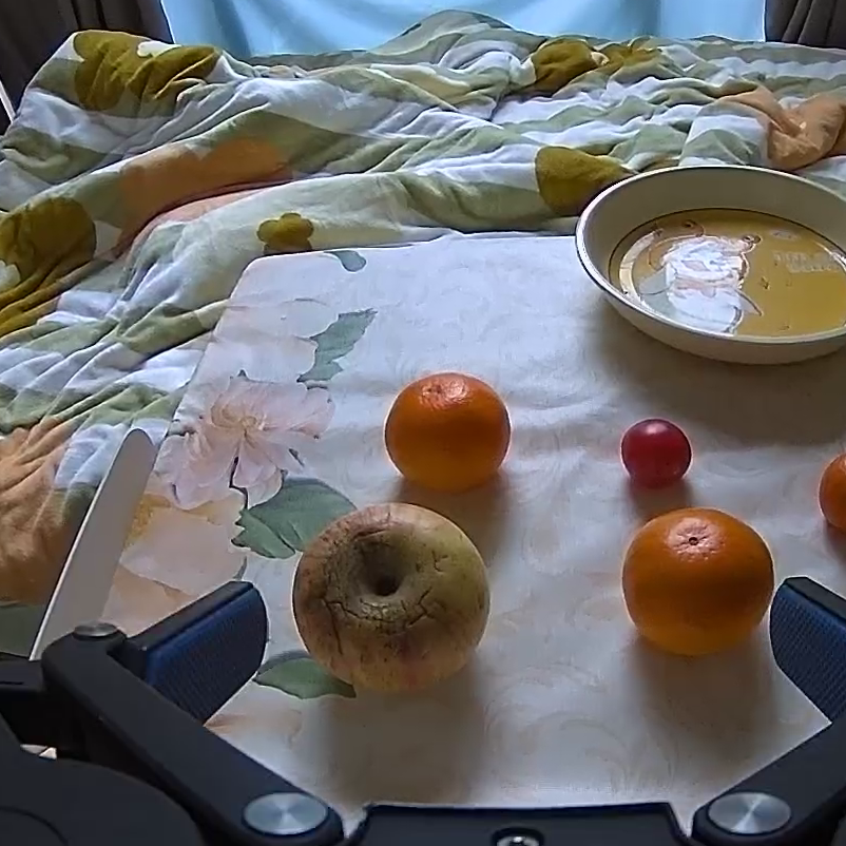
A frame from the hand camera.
If a cloth is pulled across the picture starting from the left edge, which gets covered first: the wrinkled yellow apple or the large orange located at x=698, y=580?
The wrinkled yellow apple

When the wrinkled yellow apple is pulled away from the large orange located at x=698, y=580, which side of the wrinkled yellow apple goes first, left or right?
Left

